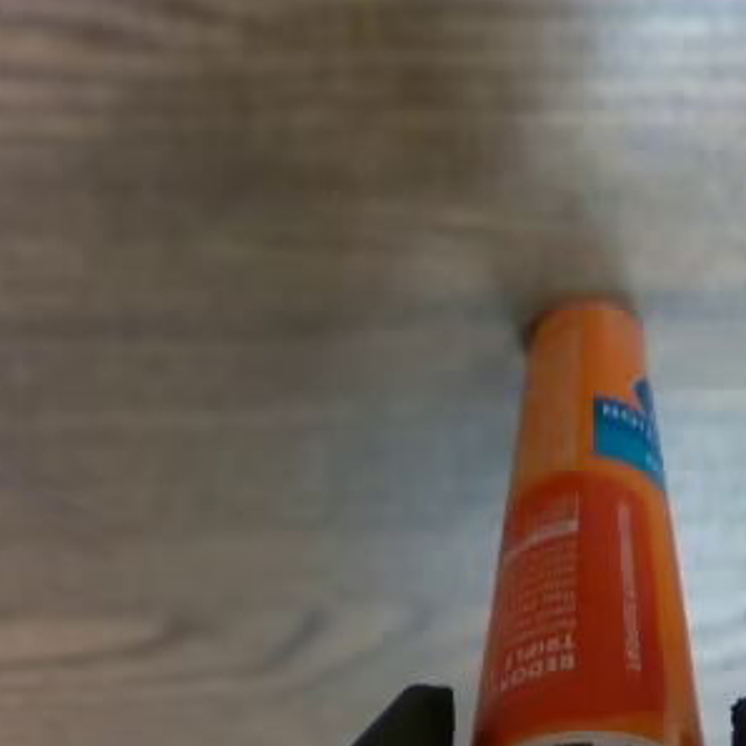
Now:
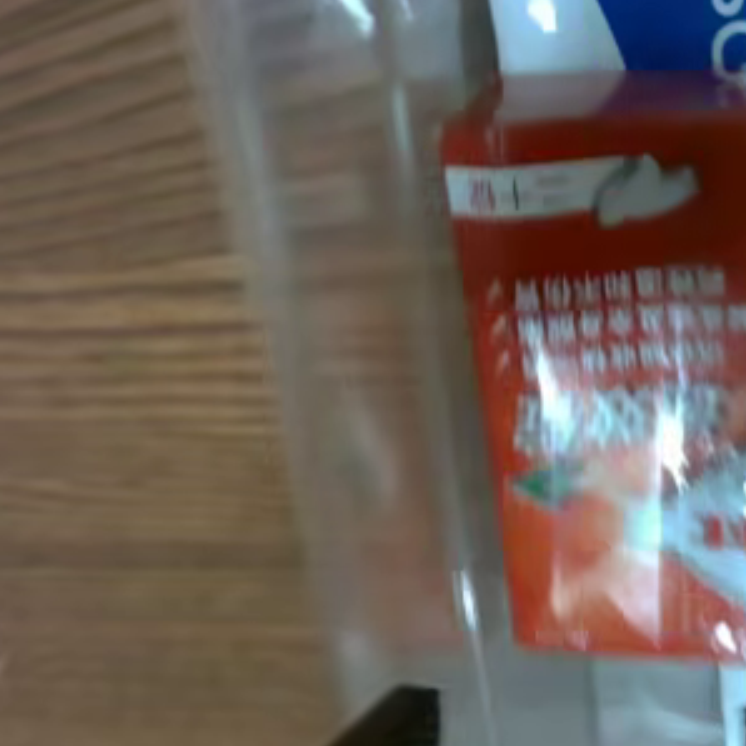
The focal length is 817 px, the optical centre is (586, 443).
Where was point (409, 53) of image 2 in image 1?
out of view
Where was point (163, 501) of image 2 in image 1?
[609, 236]
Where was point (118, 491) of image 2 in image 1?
[555, 223]
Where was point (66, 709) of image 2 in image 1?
[391, 517]
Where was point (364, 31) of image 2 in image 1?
out of view
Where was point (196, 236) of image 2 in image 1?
out of view
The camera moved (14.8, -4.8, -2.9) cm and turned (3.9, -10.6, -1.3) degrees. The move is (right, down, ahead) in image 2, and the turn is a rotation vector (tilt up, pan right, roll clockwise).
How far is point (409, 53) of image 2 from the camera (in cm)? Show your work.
Same point in image 1: out of view, so can't triangulate
Depth ≈ 15.4 cm
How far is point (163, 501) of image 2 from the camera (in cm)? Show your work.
Same point in image 1: (609, 236)
Lens distortion: small
Without the rotation = (609, 236) rotated by (-3.9, 10.6, 1.3) degrees = (766, 293)
Parallax in x = 766 − 163 = 603 px
Pixels from centre = 766 − 586 = 180 px
Depth = (focal length × move right − pixels from centre × move ahead) ÷ parallax = (817 × 14.8 − 180 × (-2.9)) ÷ 603 = (12091.6 − (-522)) ÷ 603 = 12613.6 ÷ 603 = 20.9 cm
